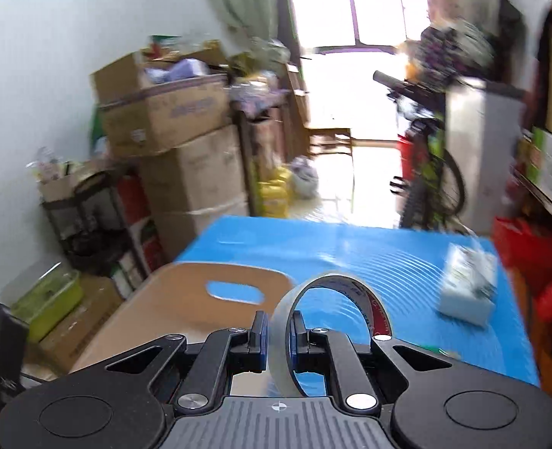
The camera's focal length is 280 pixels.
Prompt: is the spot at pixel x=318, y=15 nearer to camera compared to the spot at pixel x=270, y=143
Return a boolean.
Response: False

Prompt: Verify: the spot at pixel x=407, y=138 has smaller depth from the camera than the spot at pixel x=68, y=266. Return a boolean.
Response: False

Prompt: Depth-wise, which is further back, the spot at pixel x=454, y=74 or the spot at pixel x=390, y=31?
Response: The spot at pixel x=390, y=31.

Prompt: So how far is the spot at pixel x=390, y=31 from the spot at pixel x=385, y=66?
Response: Roughly 0.41 meters.

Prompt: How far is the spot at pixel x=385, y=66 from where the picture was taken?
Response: Roughly 2.50 meters.

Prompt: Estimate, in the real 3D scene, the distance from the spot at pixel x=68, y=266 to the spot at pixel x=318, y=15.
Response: Roughly 3.06 meters.

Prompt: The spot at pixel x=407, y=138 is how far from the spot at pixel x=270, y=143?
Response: Roughly 1.02 meters.

